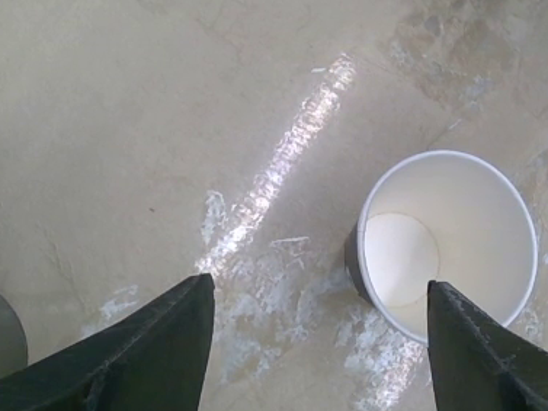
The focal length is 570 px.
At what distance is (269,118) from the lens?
0.371 m

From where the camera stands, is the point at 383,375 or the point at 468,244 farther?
the point at 383,375

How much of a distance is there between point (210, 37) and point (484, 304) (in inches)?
9.46

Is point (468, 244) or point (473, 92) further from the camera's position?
point (473, 92)

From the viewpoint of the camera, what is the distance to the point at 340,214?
0.363m

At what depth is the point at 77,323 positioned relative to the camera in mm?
347

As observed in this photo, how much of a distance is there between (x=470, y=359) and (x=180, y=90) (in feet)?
1.009

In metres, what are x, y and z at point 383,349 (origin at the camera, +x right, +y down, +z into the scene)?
(0.069, 0.090, 0.350)

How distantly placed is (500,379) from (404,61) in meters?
0.331

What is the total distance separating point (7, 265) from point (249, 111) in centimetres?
16.9

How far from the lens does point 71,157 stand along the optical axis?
0.362 meters

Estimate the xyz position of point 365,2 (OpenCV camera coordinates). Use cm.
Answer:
(6.4, -14.1, 38.6)

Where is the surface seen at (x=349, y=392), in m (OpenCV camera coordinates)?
(0.047, 0.115, 0.346)

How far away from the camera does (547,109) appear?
380 millimetres

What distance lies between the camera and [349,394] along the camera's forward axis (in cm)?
34.5

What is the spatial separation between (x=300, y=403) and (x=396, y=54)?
0.776ft

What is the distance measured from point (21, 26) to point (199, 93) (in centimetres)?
11.7

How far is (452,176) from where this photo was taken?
0.907 feet

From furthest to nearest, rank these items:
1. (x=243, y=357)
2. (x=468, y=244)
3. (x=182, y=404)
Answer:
(x=243, y=357)
(x=468, y=244)
(x=182, y=404)

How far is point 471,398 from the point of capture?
95mm

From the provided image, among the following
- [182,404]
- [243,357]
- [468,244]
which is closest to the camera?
[182,404]

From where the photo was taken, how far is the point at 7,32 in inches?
14.66
